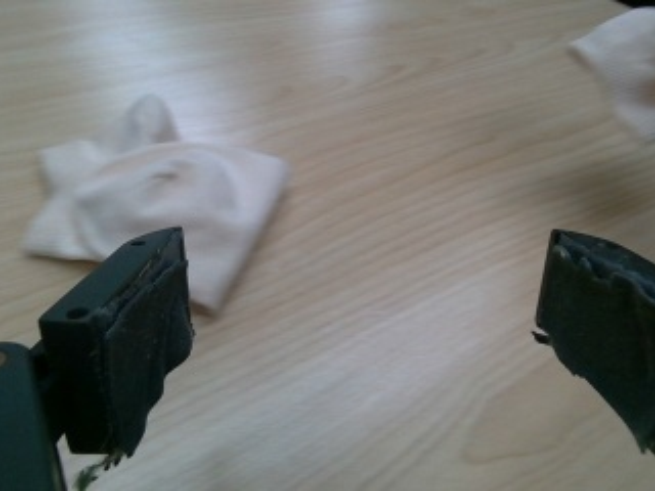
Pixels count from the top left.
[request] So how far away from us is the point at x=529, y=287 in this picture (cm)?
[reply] 19.3
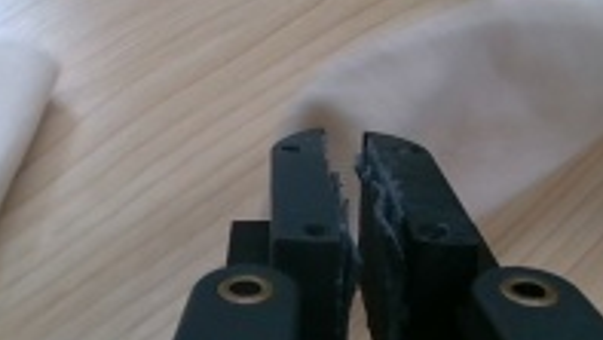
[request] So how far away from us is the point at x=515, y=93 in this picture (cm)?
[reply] 18.6
